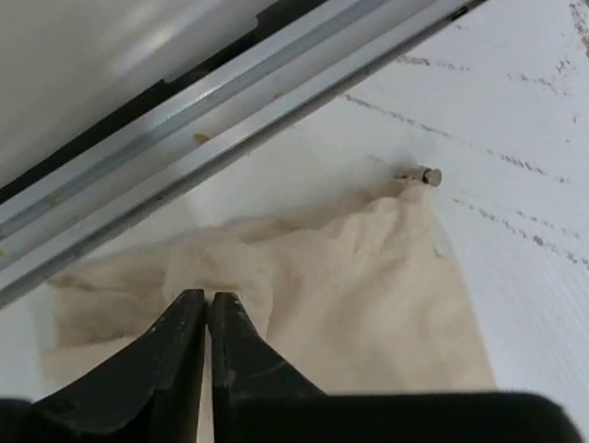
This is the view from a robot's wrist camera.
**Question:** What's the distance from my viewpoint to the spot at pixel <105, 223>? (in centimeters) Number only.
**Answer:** 30.7

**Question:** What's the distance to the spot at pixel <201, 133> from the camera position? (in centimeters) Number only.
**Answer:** 33.2

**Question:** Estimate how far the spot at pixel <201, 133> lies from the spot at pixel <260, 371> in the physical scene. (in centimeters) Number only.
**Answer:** 26.0

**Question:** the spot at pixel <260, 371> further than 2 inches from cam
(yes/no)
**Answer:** yes

